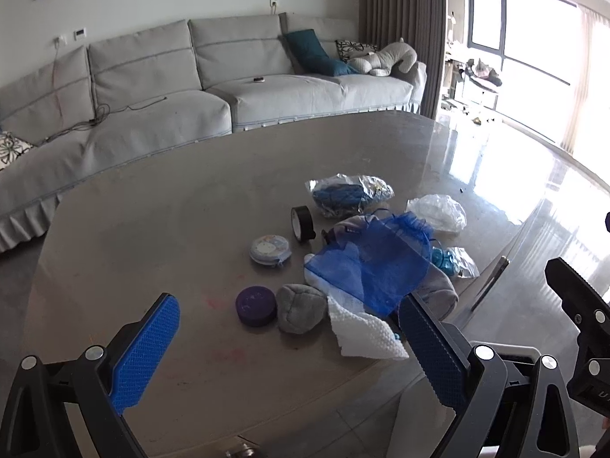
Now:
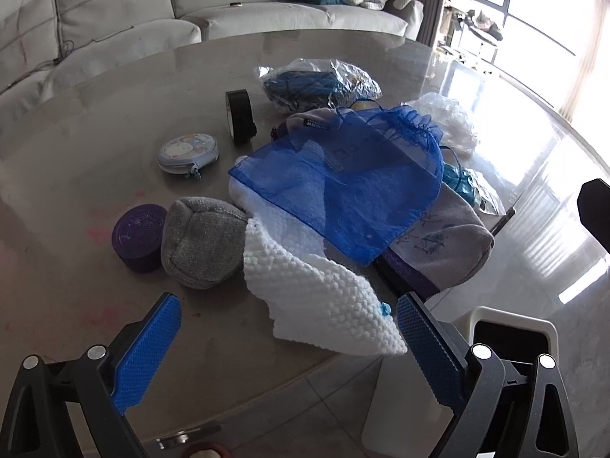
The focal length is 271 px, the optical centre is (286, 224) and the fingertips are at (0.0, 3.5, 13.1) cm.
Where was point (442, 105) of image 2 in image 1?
[435, 203]
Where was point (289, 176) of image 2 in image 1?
[341, 268]
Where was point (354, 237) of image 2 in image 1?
[379, 302]
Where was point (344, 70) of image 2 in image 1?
[368, 183]
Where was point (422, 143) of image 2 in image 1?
[419, 238]
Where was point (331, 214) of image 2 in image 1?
[366, 291]
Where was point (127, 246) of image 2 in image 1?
[249, 312]
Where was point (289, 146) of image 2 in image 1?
[337, 246]
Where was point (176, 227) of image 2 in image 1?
[287, 302]
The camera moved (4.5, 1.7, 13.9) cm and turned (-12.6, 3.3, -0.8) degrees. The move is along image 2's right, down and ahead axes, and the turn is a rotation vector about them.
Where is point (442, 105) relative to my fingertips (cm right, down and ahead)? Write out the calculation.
Same point in image 1: (435, 203)
Lens distortion: too large to triangulate
Estimated depth ≈ 23.6 cm
Right of the camera ≈ 16.8 cm
Down from the camera ≈ -12.8 cm
From the fingertips = (right, down, depth) − fingertips = (16.8, -12.8, 23.6) − (0.0, 3.5, 13.1) = (16.8, -16.3, 10.5) cm
Would the fingertips close on that exact spot? no
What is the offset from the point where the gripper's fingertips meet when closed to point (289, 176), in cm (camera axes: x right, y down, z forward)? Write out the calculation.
Same point in image 1: (341, 268)
Lens distortion: small
With the camera's turn undone = (341, 268) rotated by (12.6, -3.3, 0.8) degrees = (324, 208)
Parallax in x = 324 − 289 = 35 px
Pixels from centre = 324 − 286 = 38 px
Depth = (focal length × move right − pixels from centre × move ahead) / parallax = (271 × 4.5 − 38 × 13.9) / 35 = (1219.5 − 528.2) / 35 = 691.3 / 35 = 19.8 cm
Right of the camera = (x − centre x) × depth / focal length = (289 − 286) × 19.8 / 271 = 0.2 cm
Down from the camera = (y − centre y) × depth / focal length = (176 − 224) × 19.8 / 271 = -3.5 cm
From the fingertips = (right, down, depth) − fingertips = (0.2, -3.5, 19.8) − (0.0, 3.5, 13.1) = (0.2, -7.0, 6.7) cm
Would the fingertips close on that exact spot? no
